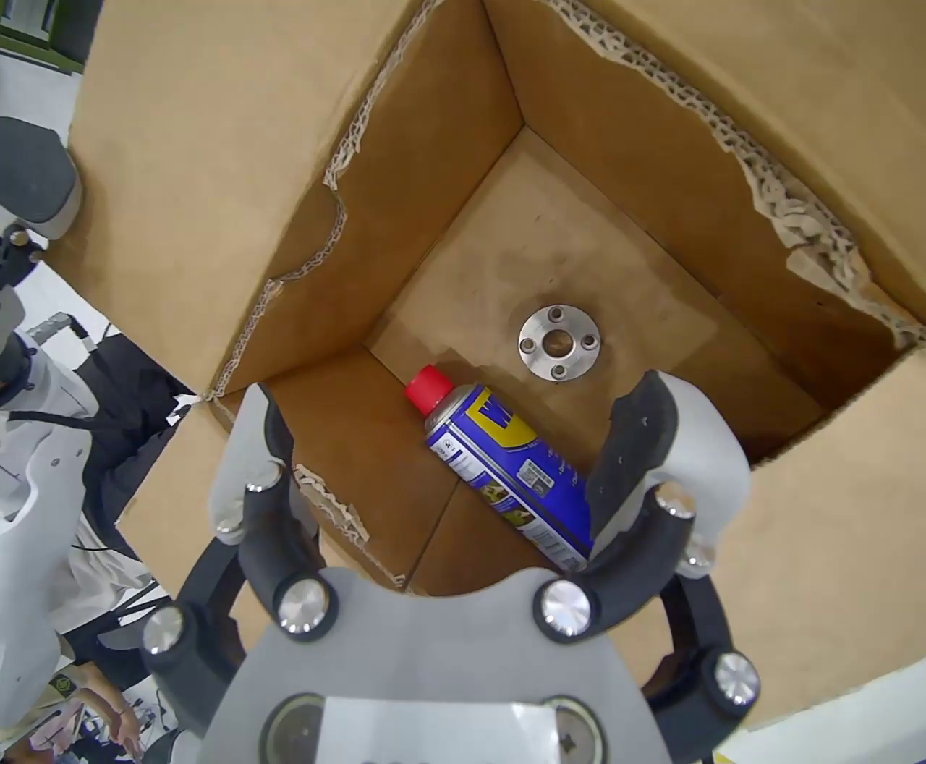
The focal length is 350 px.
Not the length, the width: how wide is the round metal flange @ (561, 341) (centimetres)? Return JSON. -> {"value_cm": 5.9}
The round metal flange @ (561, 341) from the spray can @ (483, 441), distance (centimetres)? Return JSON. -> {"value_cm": 9.7}
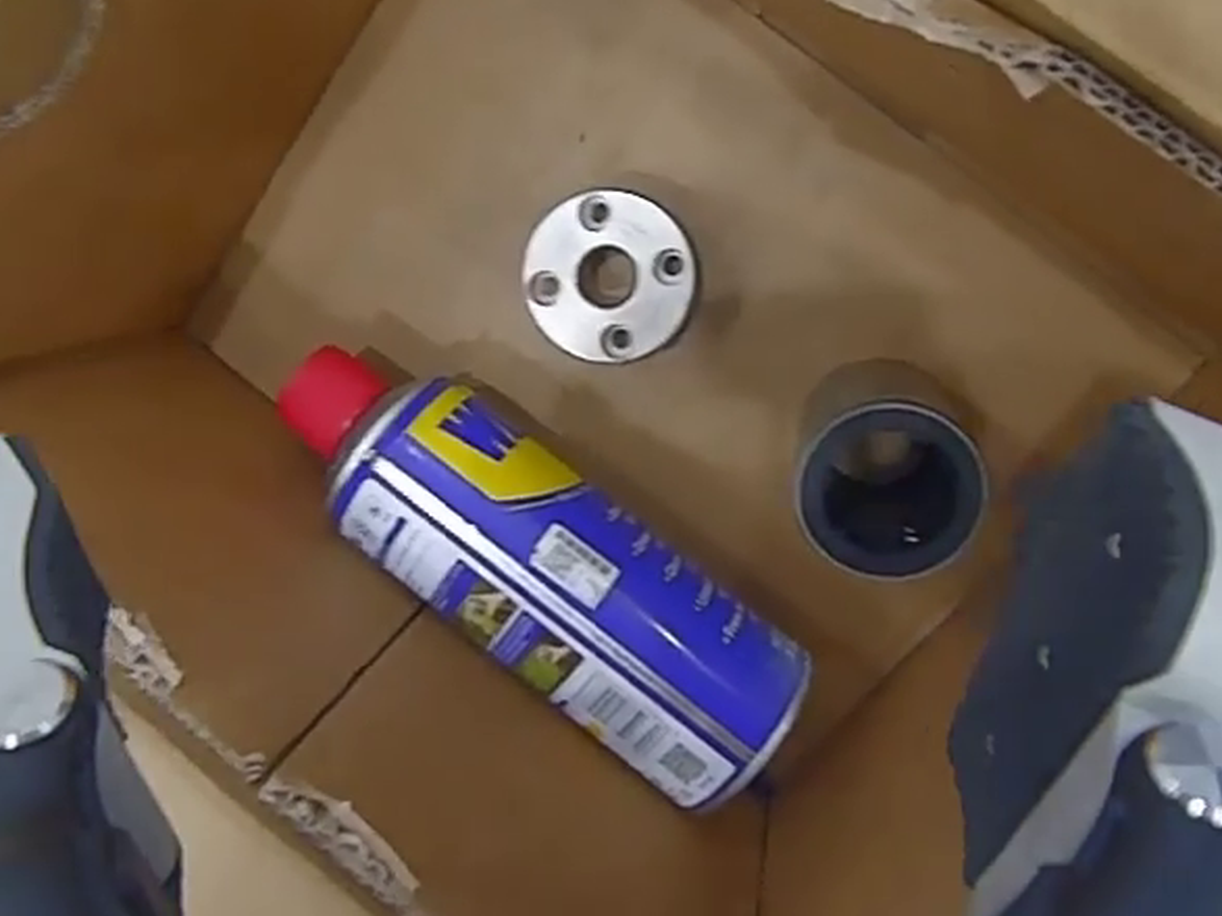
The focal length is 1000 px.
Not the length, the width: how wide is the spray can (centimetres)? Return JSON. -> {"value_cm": 6.6}
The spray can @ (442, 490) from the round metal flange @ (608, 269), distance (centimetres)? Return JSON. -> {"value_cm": 9.7}
